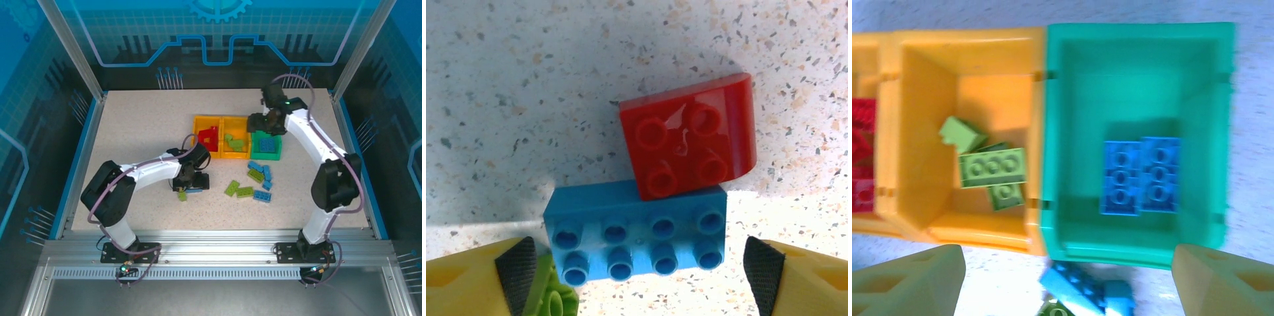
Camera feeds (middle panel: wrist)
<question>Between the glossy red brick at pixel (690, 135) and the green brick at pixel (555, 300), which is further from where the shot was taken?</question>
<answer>The green brick.</answer>
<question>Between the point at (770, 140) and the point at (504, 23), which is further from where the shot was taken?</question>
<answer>The point at (770, 140).</answer>
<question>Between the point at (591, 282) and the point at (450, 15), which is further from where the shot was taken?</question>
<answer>The point at (591, 282).</answer>
